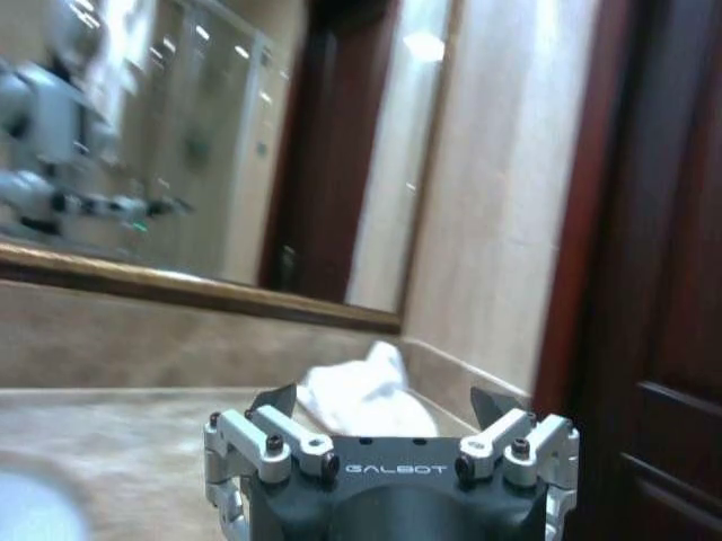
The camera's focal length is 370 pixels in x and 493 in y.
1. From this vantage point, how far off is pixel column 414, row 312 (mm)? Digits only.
1036
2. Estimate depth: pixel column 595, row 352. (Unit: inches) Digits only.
30.9
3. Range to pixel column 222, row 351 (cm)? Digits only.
67.1
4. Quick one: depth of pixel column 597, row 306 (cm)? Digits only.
78.9
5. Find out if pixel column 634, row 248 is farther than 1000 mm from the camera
no
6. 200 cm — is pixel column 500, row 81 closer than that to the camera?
yes
